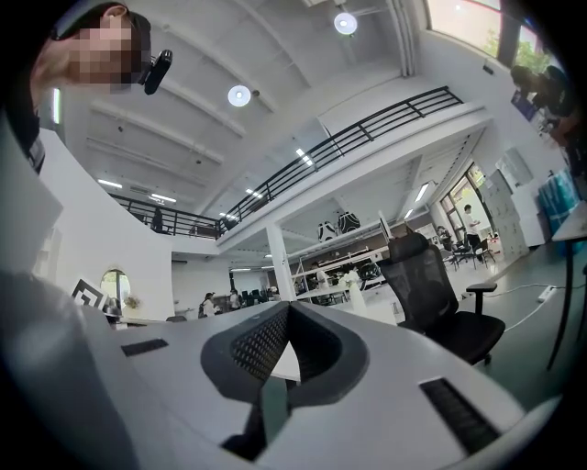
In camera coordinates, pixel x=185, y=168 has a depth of 4.83 m.
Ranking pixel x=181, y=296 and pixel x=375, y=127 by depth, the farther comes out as pixel x=181, y=296.
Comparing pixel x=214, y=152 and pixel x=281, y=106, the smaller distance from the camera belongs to pixel x=281, y=106.
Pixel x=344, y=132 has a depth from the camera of 2.50 m.
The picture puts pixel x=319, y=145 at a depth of 2.80 m.
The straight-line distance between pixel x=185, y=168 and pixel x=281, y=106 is 4.66 m.
